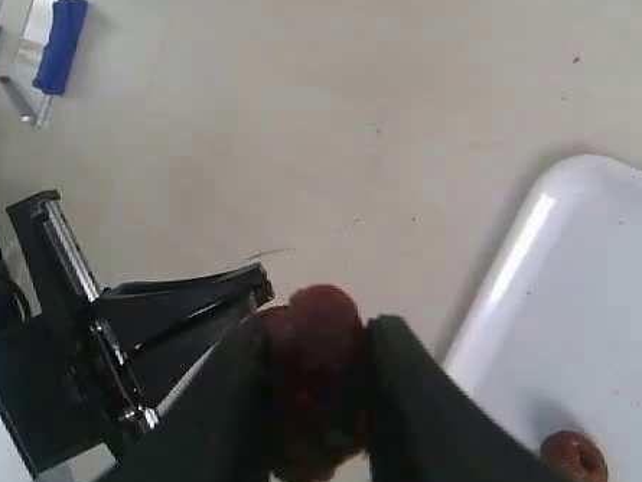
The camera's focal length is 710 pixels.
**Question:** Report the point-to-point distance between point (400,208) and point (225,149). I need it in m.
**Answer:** approximately 0.252 metres

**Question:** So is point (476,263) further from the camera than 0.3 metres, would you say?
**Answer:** yes

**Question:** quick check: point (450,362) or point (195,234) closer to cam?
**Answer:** point (450,362)

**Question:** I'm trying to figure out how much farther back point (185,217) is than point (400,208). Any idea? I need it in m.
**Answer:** approximately 0.245 metres

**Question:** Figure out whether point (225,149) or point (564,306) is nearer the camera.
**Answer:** point (564,306)

